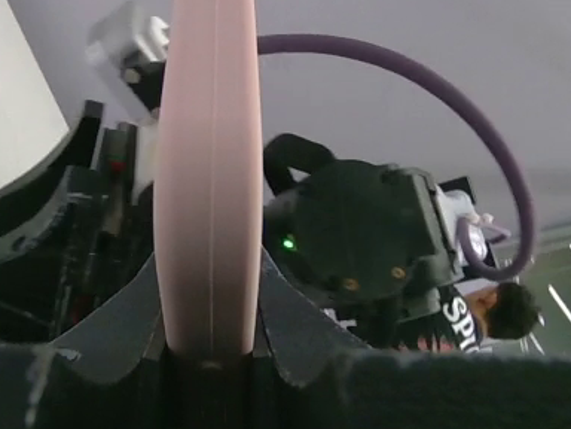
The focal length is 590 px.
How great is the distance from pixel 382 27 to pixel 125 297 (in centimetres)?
74.3

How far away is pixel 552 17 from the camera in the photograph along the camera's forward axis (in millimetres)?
772

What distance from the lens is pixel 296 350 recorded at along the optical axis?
0.253 feet

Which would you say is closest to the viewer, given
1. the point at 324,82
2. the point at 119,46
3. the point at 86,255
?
the point at 119,46

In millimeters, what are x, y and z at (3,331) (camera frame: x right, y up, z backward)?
(-133, -56, -267)

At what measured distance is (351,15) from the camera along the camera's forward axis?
2.517ft

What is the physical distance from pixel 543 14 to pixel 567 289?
404.5 centimetres

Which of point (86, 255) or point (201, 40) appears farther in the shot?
point (86, 255)

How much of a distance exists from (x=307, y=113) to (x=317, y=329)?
0.761 metres

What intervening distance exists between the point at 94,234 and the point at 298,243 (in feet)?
0.276

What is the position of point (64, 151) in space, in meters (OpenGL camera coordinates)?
(-0.109, 0.031, -0.277)

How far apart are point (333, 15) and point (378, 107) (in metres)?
0.144

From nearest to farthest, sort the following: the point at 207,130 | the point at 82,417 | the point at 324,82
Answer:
the point at 82,417, the point at 207,130, the point at 324,82

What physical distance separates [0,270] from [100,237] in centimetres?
5.3

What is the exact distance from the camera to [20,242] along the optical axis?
24.9 centimetres

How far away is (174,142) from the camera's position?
0.215 ft

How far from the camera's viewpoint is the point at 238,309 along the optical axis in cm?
7.2

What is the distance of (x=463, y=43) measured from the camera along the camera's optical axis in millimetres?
788

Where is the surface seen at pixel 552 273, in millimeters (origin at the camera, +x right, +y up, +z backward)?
(1876, -407, -4385)

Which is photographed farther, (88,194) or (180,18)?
(88,194)

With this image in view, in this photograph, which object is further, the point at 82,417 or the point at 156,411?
the point at 156,411

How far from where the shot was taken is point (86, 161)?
278 millimetres

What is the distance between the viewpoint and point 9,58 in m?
0.674
